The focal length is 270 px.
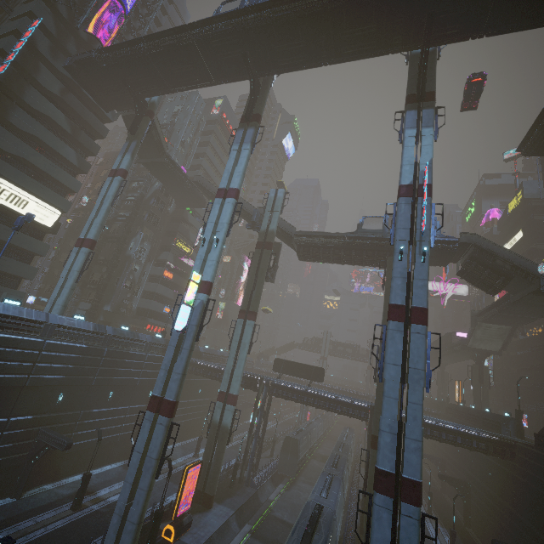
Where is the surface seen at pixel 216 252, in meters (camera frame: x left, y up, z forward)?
(4.66, 1.60, 22.77)

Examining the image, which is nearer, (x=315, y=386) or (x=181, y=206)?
(x=181, y=206)

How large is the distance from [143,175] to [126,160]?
21377mm

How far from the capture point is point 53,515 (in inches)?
811

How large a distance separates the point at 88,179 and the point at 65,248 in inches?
591

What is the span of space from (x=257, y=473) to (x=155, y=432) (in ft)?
69.0

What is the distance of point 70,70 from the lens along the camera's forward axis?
31.5m

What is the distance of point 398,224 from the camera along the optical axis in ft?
61.8

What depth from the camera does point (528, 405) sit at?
46.4 m

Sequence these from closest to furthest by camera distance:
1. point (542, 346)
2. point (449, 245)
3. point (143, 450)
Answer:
point (143, 450)
point (449, 245)
point (542, 346)

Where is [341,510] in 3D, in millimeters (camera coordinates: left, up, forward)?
(-6817, -23462, 26766)

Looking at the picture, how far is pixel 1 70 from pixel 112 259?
23473 millimetres

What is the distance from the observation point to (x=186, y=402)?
137 feet

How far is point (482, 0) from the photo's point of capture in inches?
760

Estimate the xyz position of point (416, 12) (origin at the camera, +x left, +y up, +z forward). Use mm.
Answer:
(-10950, 19735, 20672)

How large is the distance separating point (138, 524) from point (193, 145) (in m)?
58.2

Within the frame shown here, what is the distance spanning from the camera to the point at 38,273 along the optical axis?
159ft

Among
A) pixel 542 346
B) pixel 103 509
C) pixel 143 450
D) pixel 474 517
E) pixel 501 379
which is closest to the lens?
pixel 143 450

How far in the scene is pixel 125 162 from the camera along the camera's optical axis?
103 ft

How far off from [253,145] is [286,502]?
40.6 m

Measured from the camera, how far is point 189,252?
5369 cm

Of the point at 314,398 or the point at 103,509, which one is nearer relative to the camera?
the point at 103,509

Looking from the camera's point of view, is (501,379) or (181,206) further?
(501,379)
